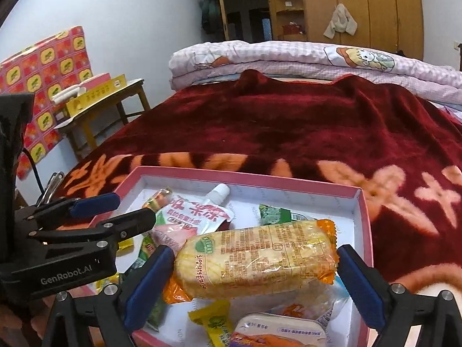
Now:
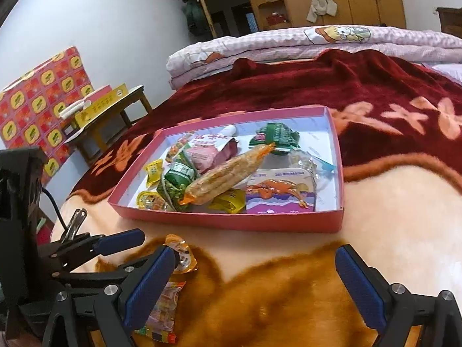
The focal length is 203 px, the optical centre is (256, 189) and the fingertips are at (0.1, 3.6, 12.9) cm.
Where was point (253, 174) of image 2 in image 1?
[249, 320]
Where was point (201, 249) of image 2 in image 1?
out of view
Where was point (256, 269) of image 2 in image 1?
out of view
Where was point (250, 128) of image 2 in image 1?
[250, 192]
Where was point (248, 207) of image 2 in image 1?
out of view
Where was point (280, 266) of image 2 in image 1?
out of view
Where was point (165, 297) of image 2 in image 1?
out of view
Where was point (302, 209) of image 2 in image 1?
out of view
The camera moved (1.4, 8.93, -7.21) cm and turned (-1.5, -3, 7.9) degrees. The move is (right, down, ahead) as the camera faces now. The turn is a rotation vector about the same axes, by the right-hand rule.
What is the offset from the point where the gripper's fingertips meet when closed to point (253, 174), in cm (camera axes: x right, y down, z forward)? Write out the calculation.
Match in image 1: (249, 320)
Lens distortion: too large to triangulate
Depth ≈ 17.7 cm
Right of the camera = (x - centre x) · depth / focal length = (253 - 256) · 17.7 / 203 = -0.3 cm
Down from the camera = (y - centre y) · depth / focal length = (174 - 189) · 17.7 / 203 = -1.3 cm
From the fingertips = (right, down, depth) - fingertips = (-0.3, -1.3, 17.7) - (0.1, 3.6, 12.9) = (-0.4, -4.9, 4.8) cm
Between the fingers? no
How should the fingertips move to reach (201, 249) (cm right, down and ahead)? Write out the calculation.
Match in image 1: out of view, so can't triangulate
Depth ≈ 18.0 cm
Right of the camera ≈ -5.2 cm
Down from the camera ≈ 5.6 cm
From the fingertips = (right, down, depth) - fingertips = (-5.2, 5.6, 18.0) - (0.1, 3.6, 12.9) = (-5.3, 2.0, 5.1) cm
Between the fingers? no
